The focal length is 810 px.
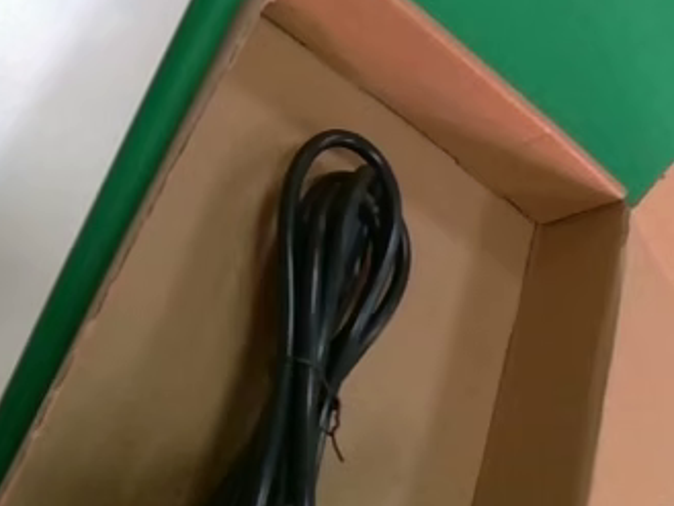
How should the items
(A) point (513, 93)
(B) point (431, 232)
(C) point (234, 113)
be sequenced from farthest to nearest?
(B) point (431, 232), (A) point (513, 93), (C) point (234, 113)

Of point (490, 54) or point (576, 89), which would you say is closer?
point (490, 54)

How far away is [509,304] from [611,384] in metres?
0.066

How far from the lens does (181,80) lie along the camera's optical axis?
0.280 m

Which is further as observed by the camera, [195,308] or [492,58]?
[492,58]

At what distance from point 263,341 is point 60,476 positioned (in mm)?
77

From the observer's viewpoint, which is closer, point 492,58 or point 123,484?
point 123,484

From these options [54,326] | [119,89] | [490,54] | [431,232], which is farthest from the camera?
[490,54]

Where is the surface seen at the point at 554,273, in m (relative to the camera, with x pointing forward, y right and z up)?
(0.358, 0.099, -0.009)

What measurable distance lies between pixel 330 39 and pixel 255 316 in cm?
10.9

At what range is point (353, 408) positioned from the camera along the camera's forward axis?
302 millimetres

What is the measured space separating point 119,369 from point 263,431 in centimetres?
4.7

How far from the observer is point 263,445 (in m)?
0.245

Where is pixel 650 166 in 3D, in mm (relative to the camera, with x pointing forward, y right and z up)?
(454, 184, 51)

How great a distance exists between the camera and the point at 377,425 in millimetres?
308

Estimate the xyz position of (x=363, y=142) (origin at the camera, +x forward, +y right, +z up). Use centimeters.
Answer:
(30.2, 1.0, 4.2)

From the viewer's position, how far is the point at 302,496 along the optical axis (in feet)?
0.791

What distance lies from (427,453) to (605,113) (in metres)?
0.226

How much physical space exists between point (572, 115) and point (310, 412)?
0.245m

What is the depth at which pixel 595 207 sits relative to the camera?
1.166 feet

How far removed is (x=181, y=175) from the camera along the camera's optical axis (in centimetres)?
27.5

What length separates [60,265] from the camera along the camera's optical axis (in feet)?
0.806

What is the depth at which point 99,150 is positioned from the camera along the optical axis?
258 millimetres
